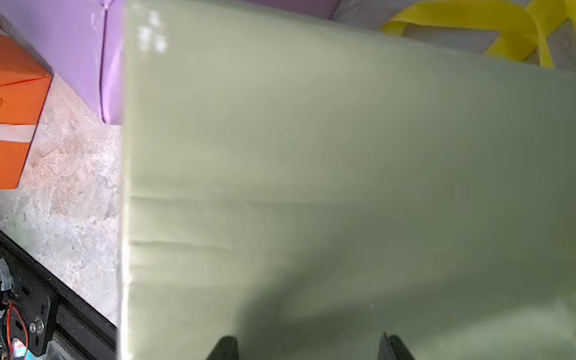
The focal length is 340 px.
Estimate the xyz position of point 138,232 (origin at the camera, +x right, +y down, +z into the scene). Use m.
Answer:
(-0.040, 0.013, 0.094)

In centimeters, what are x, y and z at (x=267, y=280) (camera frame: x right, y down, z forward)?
(-0.6, 2.8, 10.4)

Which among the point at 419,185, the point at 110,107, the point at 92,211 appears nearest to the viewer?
the point at 419,185

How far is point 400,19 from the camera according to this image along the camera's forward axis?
20.6 centimetres

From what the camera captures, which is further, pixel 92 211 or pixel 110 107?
pixel 92 211

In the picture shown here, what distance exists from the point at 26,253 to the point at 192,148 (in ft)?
1.36

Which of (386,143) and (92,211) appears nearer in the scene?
(386,143)

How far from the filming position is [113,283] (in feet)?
1.11

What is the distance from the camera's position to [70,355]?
0.37 m

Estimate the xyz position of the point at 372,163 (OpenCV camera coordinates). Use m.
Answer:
(0.027, -0.005, 0.107)

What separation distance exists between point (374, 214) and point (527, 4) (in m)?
0.16

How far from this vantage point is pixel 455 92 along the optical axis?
0.363 ft

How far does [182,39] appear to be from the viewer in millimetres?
89

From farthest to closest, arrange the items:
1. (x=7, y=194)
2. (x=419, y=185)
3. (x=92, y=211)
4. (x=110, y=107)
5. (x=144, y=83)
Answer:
(x=7, y=194)
(x=92, y=211)
(x=110, y=107)
(x=419, y=185)
(x=144, y=83)

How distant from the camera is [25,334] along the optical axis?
381 millimetres

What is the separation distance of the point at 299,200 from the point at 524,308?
0.10 metres

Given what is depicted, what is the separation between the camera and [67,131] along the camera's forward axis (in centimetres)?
35.8

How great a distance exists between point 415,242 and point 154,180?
0.08 metres

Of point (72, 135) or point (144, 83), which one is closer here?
point (144, 83)

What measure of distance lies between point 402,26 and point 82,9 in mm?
174

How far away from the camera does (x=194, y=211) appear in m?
0.10

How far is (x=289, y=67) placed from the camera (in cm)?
9.5

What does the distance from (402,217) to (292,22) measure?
6.7cm
